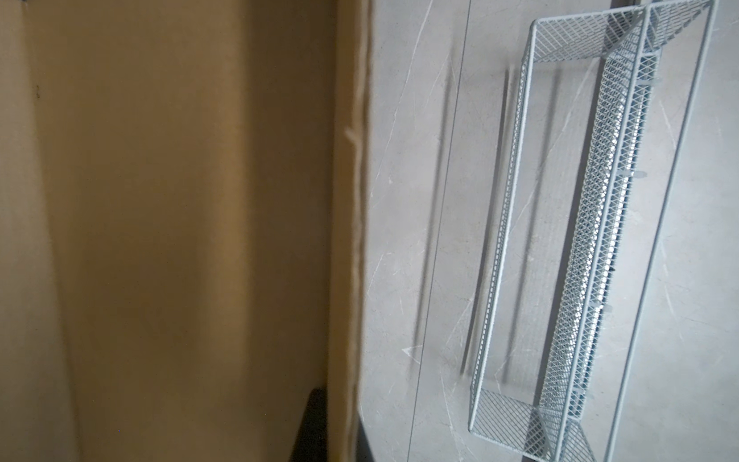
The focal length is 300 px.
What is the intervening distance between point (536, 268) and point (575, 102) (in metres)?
0.208

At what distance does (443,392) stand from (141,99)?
0.523 meters

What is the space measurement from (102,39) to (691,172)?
0.553 m

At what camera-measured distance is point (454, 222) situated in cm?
46.3

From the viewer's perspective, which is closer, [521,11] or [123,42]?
[123,42]

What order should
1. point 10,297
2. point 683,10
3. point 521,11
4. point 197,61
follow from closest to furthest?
point 197,61 → point 10,297 → point 683,10 → point 521,11

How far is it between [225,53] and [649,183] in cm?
49.6

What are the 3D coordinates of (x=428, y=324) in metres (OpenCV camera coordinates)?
(0.090, 0.138, 0.485)

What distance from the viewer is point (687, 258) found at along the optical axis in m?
0.407

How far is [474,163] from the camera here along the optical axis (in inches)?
17.72

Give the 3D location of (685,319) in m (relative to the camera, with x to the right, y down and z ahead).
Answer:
(0.379, 0.101, 0.413)

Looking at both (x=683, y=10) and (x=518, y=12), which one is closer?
(x=683, y=10)

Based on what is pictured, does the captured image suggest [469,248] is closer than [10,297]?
No

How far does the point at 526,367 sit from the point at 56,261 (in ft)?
1.737

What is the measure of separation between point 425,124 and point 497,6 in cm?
16.3

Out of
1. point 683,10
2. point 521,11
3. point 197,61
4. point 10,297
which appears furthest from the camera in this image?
point 521,11

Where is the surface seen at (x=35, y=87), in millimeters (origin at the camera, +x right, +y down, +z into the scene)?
(-151, -61, 119)

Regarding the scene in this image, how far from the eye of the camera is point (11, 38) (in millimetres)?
115

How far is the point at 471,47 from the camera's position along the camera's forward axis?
1.435 feet

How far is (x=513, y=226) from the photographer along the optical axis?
44.8 centimetres

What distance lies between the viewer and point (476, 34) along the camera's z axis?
1.425 feet

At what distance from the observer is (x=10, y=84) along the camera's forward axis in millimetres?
117

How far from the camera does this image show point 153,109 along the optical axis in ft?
0.294
